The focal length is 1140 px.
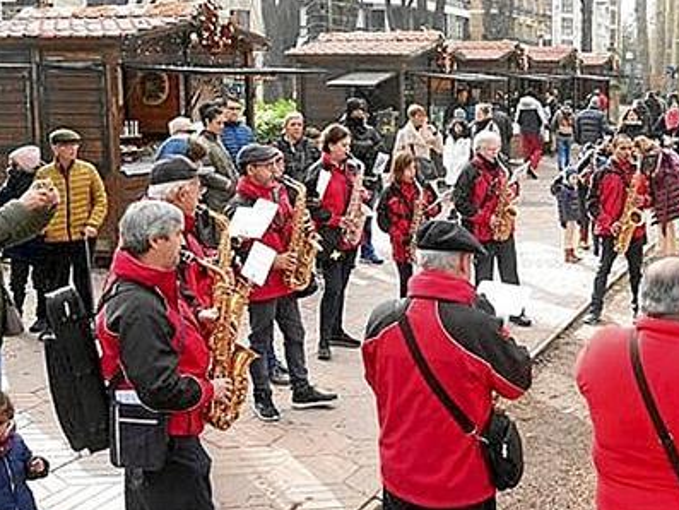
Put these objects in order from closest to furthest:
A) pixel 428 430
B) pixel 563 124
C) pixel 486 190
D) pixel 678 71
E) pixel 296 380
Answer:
pixel 428 430 < pixel 296 380 < pixel 486 190 < pixel 563 124 < pixel 678 71

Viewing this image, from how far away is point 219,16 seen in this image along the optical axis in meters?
14.8

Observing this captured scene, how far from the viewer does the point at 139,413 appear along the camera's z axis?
4.41 metres

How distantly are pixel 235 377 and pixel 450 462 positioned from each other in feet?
5.50

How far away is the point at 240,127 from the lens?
1322 cm

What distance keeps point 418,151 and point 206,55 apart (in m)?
3.06

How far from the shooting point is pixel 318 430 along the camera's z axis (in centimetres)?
766

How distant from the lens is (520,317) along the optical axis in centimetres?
1065

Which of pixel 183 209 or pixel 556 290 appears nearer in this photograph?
pixel 183 209

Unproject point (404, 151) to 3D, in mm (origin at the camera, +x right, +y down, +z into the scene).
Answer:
(561, -890, 9764)

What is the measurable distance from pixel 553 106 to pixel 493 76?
530 centimetres

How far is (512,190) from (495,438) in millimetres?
6119

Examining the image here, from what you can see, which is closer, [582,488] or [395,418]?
[395,418]

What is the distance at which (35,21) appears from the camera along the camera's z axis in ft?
44.9

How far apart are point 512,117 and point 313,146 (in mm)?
15135

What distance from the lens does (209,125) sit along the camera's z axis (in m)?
10.9

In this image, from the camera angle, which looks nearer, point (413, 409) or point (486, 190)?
point (413, 409)

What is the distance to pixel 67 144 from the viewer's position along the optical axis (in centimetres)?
931

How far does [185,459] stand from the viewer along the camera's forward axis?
4.58 m

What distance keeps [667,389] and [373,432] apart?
13.8 feet

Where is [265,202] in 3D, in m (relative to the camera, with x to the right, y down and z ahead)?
(-0.47, -0.34, 7.57)

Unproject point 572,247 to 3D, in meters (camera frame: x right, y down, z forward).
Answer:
(2.91, -0.09, 14.02)

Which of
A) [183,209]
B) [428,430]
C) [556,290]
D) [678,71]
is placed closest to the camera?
[428,430]
